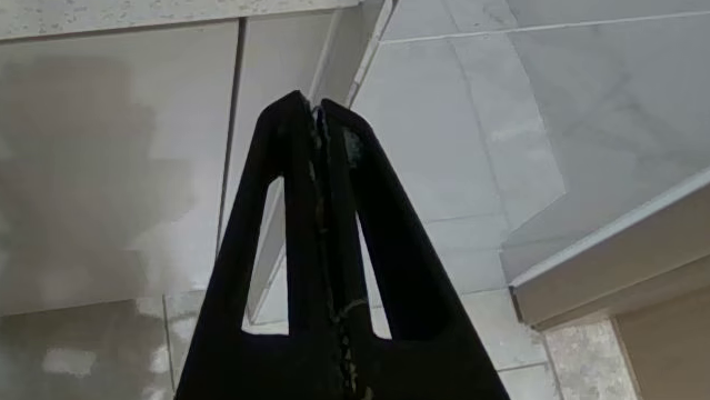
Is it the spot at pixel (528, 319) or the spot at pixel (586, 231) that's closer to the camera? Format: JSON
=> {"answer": "spot at pixel (586, 231)"}
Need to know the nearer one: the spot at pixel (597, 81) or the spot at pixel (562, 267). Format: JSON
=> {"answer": "spot at pixel (597, 81)"}
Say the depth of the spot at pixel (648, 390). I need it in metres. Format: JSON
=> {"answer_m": 1.111}
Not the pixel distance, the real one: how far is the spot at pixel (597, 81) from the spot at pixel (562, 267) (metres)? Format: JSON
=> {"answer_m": 0.527}
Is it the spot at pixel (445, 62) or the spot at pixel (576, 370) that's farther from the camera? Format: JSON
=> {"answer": "spot at pixel (576, 370)"}
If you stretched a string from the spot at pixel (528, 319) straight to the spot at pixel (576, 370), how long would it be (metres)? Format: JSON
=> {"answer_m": 0.113}
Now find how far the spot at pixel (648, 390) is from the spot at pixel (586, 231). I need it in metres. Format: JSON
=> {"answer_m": 0.388}
